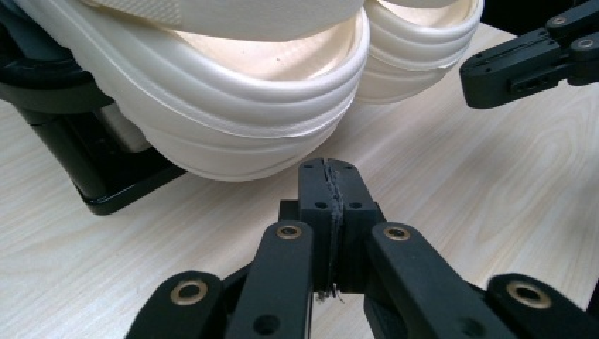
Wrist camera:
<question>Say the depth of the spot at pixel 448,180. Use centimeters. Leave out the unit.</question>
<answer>24.5</answer>
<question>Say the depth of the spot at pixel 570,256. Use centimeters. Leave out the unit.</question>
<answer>20.6</answer>
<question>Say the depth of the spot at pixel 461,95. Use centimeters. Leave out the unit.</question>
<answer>32.1</answer>
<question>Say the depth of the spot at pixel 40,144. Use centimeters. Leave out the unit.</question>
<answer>24.7</answer>
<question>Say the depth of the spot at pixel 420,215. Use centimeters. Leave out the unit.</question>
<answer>22.2</answer>
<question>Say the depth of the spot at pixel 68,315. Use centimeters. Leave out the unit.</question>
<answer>16.7</answer>
